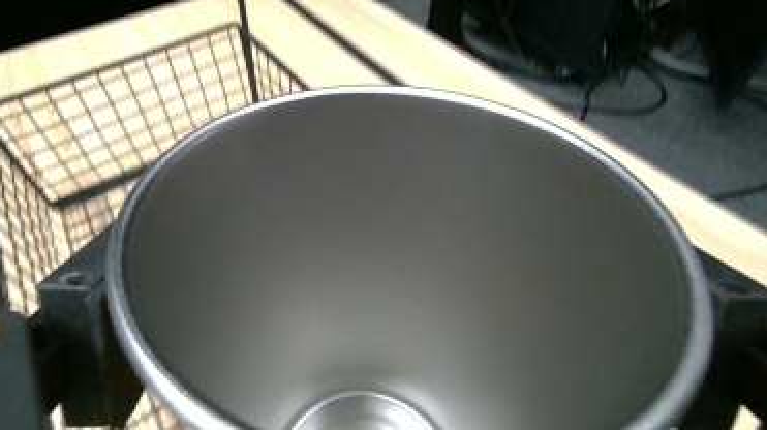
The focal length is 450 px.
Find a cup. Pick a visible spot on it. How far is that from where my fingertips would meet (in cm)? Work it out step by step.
Where the fingertips would meet: at (365, 207), depth ≈ 11.2 cm
Cup: at (410, 265), depth ≈ 10.6 cm
Forward = object depth − fingertip depth = 10.6 − 11.2 = -0.6 cm
Right of the fingertips ≈ 1.0 cm
Down from the fingertips ≈ 1.3 cm
Total distance = √(forward² + right² + down²) = √((-0.6)² + 1.0² + 1.3²) = 1.7 cm
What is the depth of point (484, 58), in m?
1.597
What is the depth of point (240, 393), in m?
0.093
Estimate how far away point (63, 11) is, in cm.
91.6
